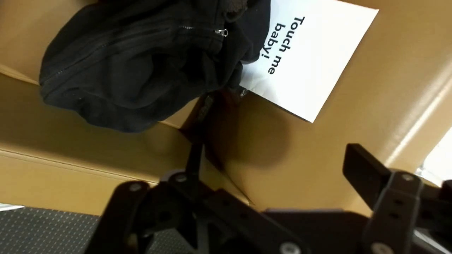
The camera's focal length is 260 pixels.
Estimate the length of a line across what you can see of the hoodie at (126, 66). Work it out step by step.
Real span ≈ 38.8 cm
Edges: (40, 66), (255, 66)
Span in pixels = 255 − 40 = 215 px
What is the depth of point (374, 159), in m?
0.134
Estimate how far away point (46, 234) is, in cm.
119.3
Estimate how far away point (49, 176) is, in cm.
40.3
